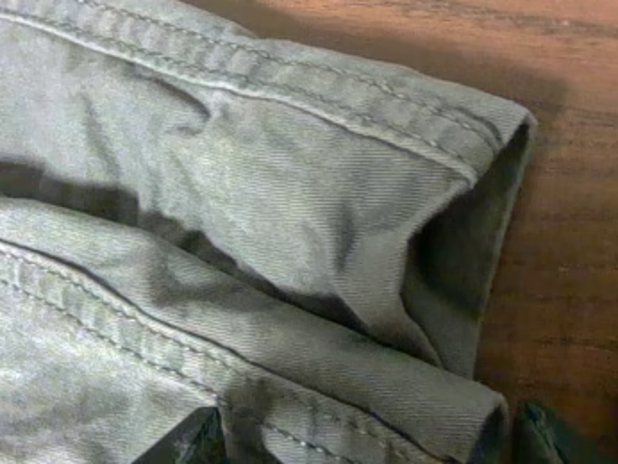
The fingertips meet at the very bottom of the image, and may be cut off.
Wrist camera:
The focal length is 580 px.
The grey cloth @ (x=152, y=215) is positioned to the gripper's left.
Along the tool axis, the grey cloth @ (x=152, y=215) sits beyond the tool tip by 3 centimeters.
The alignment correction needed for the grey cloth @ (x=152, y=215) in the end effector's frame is 4 centimeters left and 3 centimeters up.
